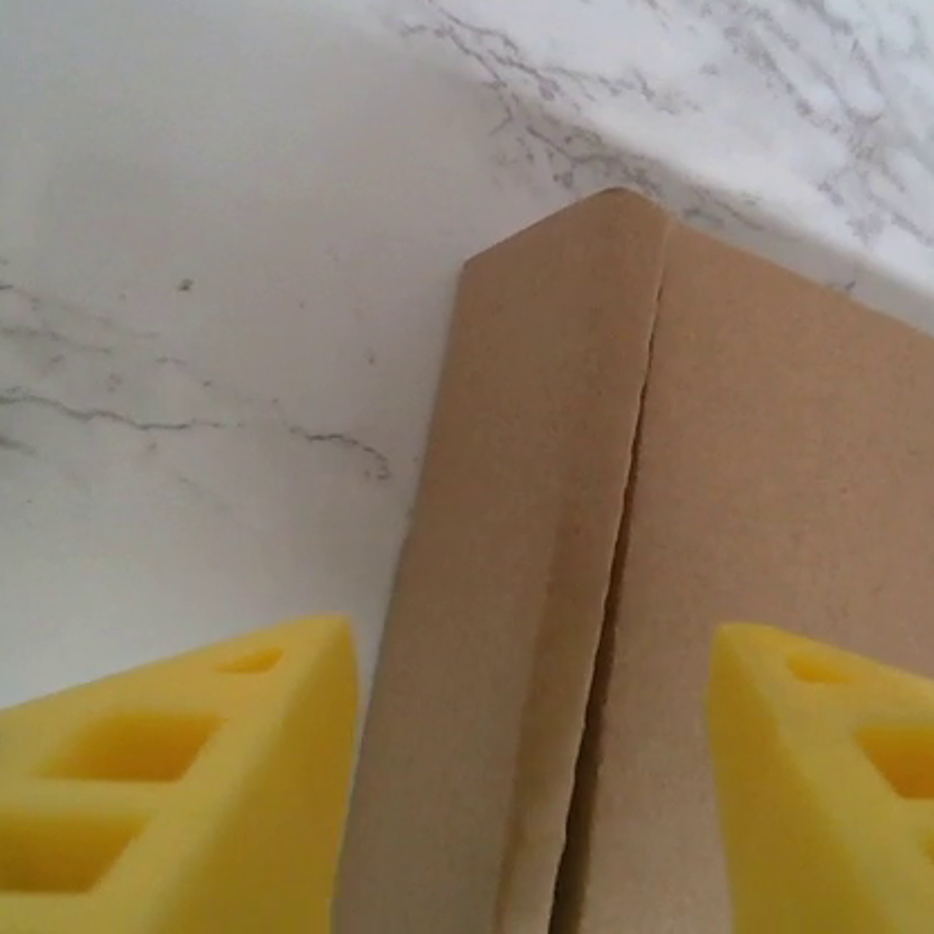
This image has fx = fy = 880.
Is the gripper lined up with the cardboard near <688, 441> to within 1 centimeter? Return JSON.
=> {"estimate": false}
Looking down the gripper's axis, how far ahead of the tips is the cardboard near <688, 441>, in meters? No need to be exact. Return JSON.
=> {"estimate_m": 0.03}
